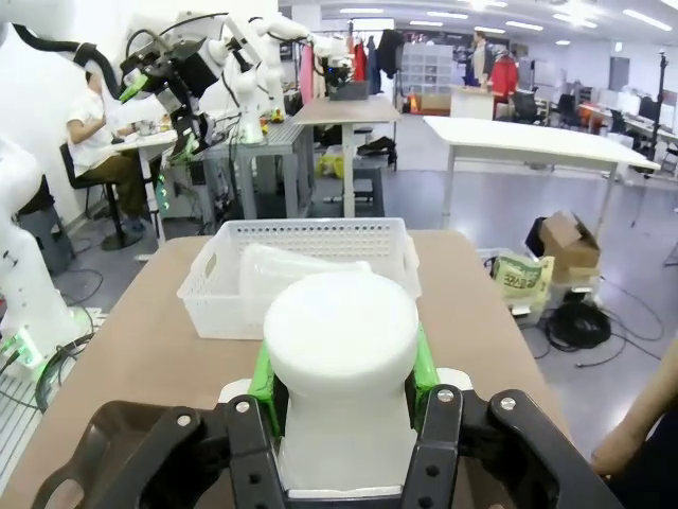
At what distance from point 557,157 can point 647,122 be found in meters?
4.84

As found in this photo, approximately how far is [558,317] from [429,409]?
6.266 ft

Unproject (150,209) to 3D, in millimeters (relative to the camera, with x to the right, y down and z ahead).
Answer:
(-1195, -343, 2215)

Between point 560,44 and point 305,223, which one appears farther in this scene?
point 560,44

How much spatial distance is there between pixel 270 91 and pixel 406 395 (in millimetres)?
2869

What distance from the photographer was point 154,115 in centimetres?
204.7

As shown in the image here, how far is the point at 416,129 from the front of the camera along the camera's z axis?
5.69 meters

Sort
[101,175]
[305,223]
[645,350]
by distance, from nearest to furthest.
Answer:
[305,223] → [645,350] → [101,175]

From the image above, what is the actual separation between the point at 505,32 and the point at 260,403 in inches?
261.44

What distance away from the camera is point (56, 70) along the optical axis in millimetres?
2328

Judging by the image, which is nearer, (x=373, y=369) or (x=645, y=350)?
(x=373, y=369)

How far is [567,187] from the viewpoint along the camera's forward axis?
348.2 cm

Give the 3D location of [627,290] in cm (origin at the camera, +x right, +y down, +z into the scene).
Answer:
(175.3, 15.9, 189.2)

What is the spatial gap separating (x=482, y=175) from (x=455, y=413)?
13.255 ft

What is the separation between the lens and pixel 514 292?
163.4cm

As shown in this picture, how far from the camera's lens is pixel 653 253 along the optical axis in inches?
88.10

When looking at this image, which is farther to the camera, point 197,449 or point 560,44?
point 560,44

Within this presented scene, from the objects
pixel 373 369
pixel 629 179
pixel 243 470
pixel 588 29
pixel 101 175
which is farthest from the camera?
pixel 588 29

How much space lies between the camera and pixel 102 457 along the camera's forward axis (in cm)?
30.2

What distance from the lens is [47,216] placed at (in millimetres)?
2075

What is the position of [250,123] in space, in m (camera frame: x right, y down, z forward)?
(-0.503, -0.782, 2.017)

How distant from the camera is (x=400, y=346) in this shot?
0.11 meters

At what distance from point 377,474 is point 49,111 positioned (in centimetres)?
357.1
